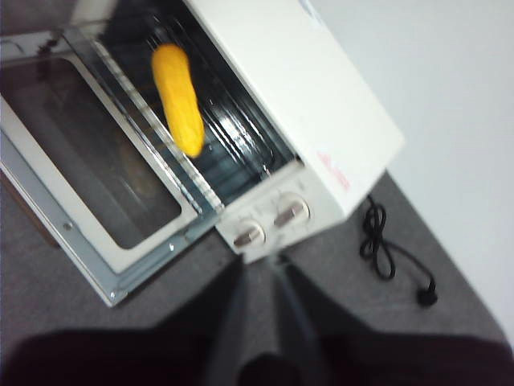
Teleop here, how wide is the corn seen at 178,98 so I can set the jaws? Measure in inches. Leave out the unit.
1.5

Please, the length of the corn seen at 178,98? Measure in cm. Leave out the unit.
12.9

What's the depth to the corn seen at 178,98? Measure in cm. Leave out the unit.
39.3

